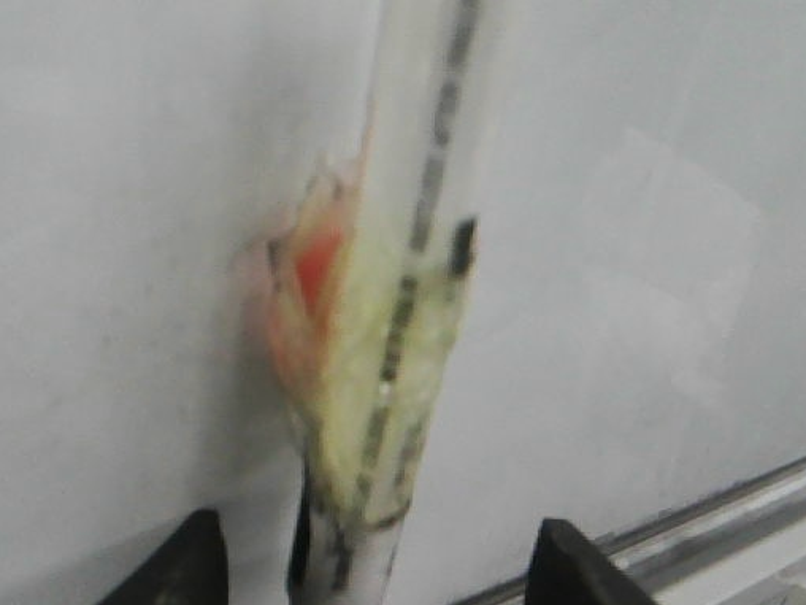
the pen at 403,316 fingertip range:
46 millimetres.
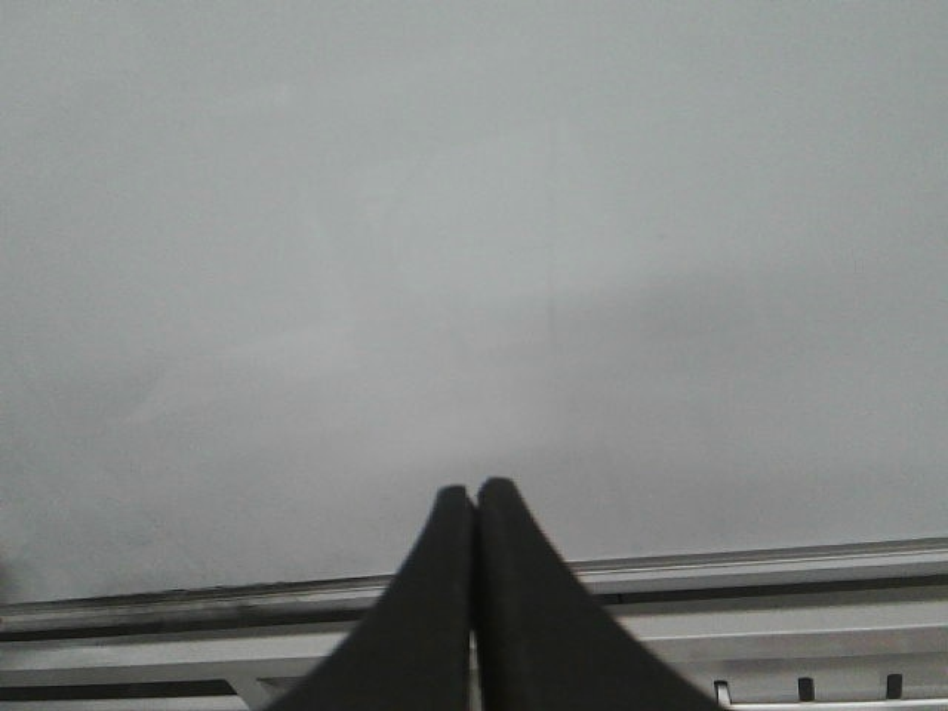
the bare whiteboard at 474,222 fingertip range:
131 millimetres.
